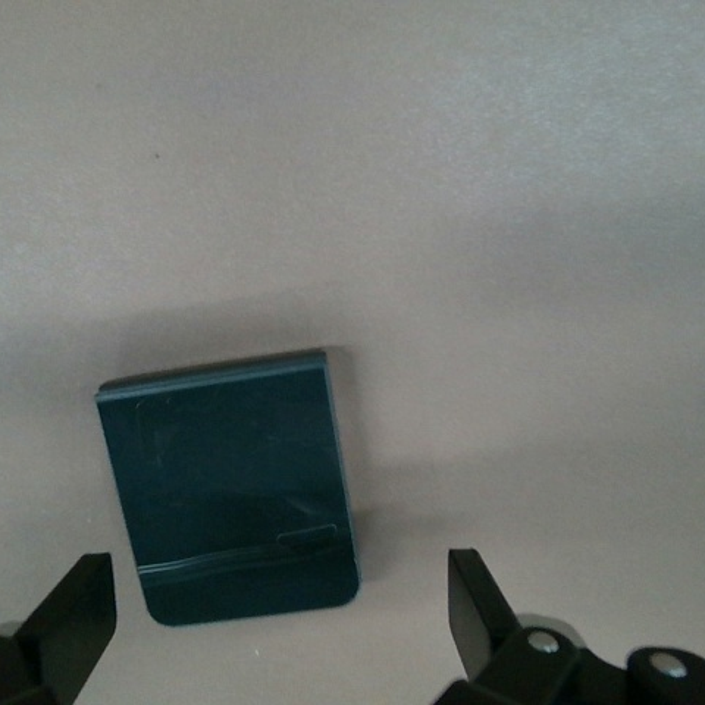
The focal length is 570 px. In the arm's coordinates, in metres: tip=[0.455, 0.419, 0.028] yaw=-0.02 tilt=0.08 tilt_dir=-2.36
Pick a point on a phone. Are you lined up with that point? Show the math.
Phone: pixel (235, 486)
Going straight down, the gripper lands at: (285, 545)
Error right in the picture ≈ -0.014 m
Error up in the picture ≈ 0.020 m
Picture right, in the arm's axes = (cos(yaw), sin(yaw)) = (cos(-0.02), sin(-0.02)) = (1.000, -0.020)
Picture up, in the arm's axes = (-sin(yaw), cos(yaw)) = (0.020, 1.000)
Move = error right × picture right + error up × picture up = -0.014 × (1.000, -0.020) + 0.020 × (0.020, 1.000) = (-0.014, 0.020) m
New position = tip + move = (0.455, 0.419) + (-0.014, 0.020) = (0.441, 0.439) m
Length of the move = √((-0.014)² + 0.020²) = 0.024 m
Lined up (within 0.02 m)? 0.024 ≥ 0.02, so no
